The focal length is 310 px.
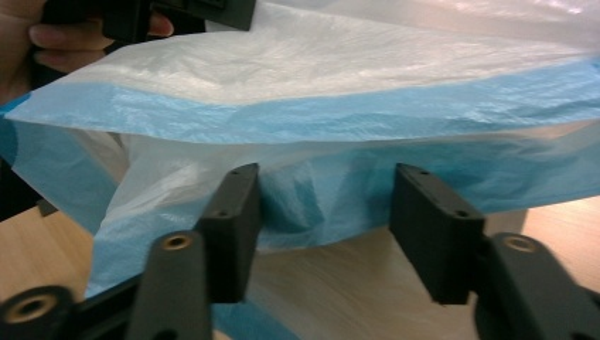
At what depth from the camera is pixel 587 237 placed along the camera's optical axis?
0.331 m

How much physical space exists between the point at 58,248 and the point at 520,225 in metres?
0.542

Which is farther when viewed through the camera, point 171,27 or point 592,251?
point 592,251

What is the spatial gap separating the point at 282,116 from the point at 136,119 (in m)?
0.055

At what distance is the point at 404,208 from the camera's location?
90 mm

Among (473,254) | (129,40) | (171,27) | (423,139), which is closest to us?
(473,254)

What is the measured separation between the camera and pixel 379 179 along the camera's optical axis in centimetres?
10.1

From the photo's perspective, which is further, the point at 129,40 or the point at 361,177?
the point at 129,40

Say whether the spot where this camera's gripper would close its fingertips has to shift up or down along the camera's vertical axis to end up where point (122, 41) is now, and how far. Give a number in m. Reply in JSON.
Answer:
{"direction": "up", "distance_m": 0.085}

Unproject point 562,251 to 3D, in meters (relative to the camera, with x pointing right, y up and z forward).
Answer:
(0.274, -0.085, 0.318)

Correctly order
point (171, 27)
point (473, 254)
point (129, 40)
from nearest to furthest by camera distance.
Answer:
1. point (473, 254)
2. point (129, 40)
3. point (171, 27)

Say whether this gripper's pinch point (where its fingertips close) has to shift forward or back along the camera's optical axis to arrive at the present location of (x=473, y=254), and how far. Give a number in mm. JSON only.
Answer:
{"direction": "back", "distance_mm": 43}

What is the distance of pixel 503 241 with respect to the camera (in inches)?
2.53

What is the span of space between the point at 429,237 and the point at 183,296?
0.058 metres

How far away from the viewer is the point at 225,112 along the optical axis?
0.116 m

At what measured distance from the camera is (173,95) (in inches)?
4.97

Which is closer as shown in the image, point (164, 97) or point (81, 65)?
point (164, 97)

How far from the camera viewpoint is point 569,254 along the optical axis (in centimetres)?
31.4

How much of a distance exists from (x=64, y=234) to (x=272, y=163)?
41.4cm

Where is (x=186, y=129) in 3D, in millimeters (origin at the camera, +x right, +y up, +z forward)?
(-41, 15, 112)

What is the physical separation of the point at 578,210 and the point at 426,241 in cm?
41.7

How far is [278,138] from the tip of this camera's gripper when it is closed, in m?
0.026

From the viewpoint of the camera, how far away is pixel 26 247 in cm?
37.0

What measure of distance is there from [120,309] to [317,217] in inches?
2.22

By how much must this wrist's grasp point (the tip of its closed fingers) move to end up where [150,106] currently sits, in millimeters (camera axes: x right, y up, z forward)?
(-67, 31, 7)

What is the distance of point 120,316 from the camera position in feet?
0.203

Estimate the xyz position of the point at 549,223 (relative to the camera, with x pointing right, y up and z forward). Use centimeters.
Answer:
(28.8, -6.1, 35.0)
